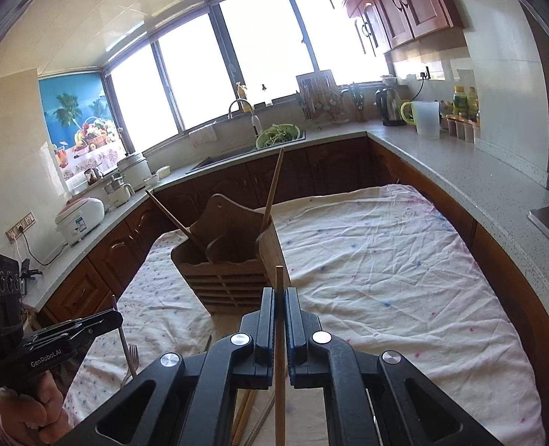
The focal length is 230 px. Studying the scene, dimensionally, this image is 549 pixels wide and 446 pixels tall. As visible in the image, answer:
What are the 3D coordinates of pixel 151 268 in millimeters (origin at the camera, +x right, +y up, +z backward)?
(-345, -124, -568)

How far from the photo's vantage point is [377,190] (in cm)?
54.6

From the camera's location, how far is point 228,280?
30.5 centimetres

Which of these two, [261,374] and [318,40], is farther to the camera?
[318,40]

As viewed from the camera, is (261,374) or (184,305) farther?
(184,305)

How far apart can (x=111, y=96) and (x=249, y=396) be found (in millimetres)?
2762

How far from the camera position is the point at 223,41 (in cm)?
149.1

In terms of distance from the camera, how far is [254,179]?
133.9 centimetres

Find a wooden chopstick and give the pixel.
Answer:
(278, 368)

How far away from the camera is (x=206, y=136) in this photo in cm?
174.9

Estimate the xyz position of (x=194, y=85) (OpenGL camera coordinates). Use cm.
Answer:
(-72.5, 126.9, -172.8)

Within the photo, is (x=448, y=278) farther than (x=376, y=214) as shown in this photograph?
No

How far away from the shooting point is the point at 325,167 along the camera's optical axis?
4.107 ft

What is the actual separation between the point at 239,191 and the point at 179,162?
2.929 feet

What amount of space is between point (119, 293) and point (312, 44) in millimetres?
2245

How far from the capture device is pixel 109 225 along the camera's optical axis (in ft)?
3.408

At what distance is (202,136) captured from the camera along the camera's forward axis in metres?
1.751

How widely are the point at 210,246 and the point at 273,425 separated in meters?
0.240
